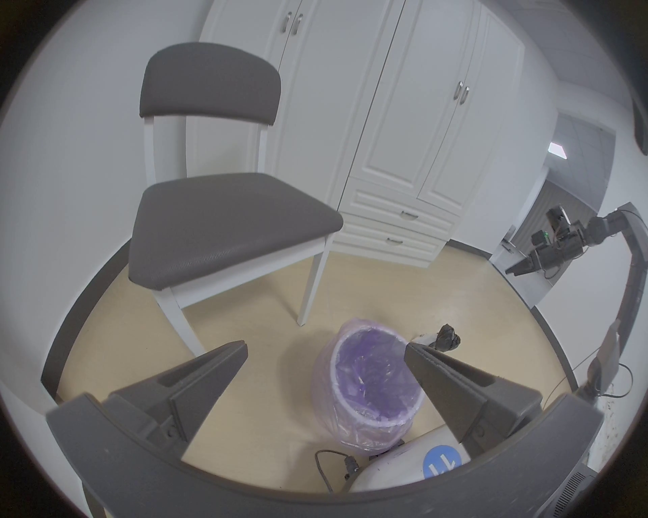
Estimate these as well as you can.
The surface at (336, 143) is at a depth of 67.1 cm.
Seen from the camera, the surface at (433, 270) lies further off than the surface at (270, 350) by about 69.5 cm.
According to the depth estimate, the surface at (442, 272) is 122.3 cm from the camera.
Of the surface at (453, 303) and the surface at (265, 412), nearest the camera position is the surface at (265, 412).
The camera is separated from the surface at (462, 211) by 89.5 cm.
